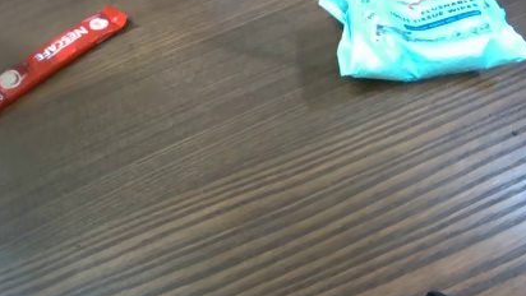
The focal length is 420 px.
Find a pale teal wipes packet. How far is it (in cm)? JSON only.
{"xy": [427, 29], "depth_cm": 27.0}
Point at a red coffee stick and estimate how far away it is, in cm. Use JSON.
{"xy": [38, 68], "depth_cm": 32.2}
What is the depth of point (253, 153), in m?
0.270
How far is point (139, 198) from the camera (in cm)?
26.4
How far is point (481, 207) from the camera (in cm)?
23.6
